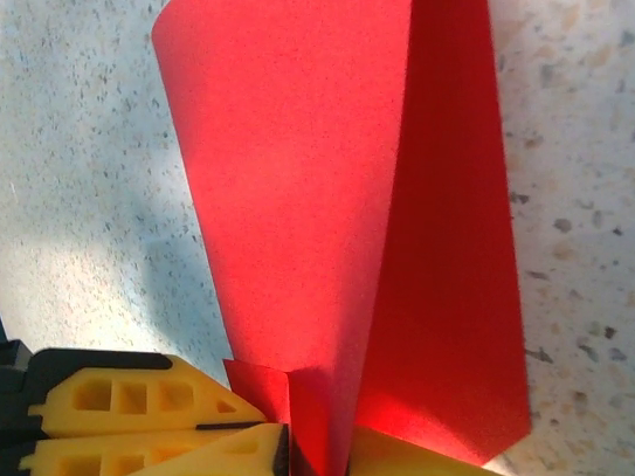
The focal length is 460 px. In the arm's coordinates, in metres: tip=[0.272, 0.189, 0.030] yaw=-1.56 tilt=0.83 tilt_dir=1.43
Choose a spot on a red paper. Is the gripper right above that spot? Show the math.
Red paper: pixel (342, 139)
Where the gripper would land: (366, 409)
Gap right in the image: about -0.013 m
Gap up in the image: about 0.058 m
Image right, in the arm's axes = (cos(yaw), sin(yaw)) = (cos(-1.56), sin(-1.56)) = (0.011, -1.000)
Image up, in the arm's axes = (-sin(yaw), cos(yaw)) = (1.000, 0.011)
Move = gap right * image right + gap up * image up = -0.013 * (0.011, -1.000) + 0.058 * (1.000, 0.011) = (0.058, 0.014) m
New position = tip + move = (0.272, 0.189) + (0.058, 0.014) = (0.330, 0.203) m
Length of the move = sqrt(0.058^2 + 0.014^2) = 0.060 m
Lined up (within 0.02 m)? 0.060 >= 0.02, so no
